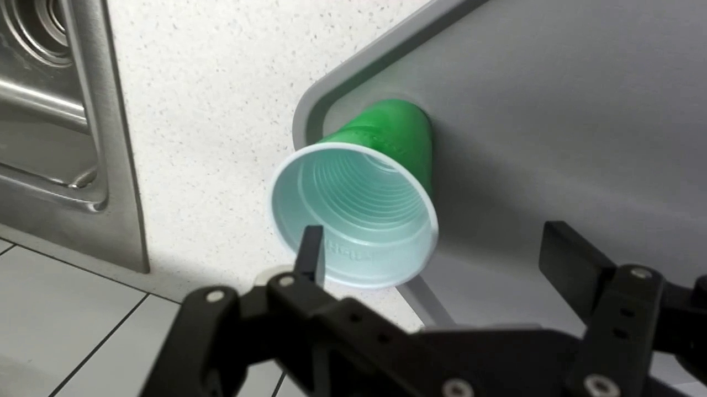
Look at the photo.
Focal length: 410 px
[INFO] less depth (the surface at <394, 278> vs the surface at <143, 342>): the surface at <394, 278>
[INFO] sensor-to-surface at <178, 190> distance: 16.0 in
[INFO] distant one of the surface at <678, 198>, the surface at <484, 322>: the surface at <484, 322>
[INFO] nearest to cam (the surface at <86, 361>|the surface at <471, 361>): the surface at <471, 361>
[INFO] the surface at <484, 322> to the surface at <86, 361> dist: 16.2 in
